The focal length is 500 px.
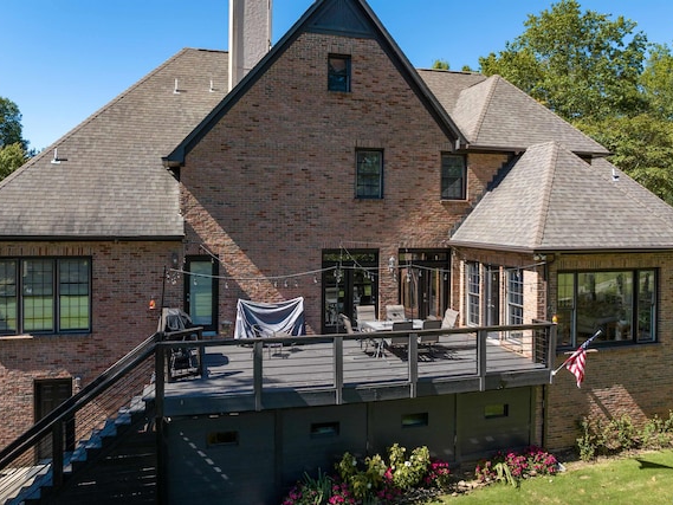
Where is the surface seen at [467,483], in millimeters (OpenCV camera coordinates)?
(2606, 4584, 9976)

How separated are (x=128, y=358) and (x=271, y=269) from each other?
3957mm

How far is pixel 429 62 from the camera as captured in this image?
45.2 m

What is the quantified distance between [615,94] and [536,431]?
2789cm

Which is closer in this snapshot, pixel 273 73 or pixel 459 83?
pixel 273 73

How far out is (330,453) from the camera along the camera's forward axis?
966 cm

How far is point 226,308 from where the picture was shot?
1242 cm

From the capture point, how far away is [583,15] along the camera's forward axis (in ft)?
110

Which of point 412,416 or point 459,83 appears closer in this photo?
point 412,416

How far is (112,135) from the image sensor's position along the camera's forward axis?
13404 millimetres

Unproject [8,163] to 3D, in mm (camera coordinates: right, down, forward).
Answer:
(-18643, -5047, 27957)

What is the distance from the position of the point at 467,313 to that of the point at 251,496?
24.4 feet

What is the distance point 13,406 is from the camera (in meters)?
11.1

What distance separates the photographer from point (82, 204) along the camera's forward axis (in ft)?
38.6

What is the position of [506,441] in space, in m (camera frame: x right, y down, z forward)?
(3.64, 4.05, 10.76)

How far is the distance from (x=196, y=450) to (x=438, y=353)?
5682 mm

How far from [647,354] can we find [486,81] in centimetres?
1026

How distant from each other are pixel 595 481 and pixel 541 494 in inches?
50.0

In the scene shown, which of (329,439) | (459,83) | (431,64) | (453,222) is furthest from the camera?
(431,64)

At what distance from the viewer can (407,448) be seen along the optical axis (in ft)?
33.3

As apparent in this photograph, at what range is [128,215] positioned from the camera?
39.0 feet

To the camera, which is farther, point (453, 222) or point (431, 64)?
point (431, 64)

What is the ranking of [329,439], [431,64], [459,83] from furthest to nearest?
[431,64] → [459,83] → [329,439]
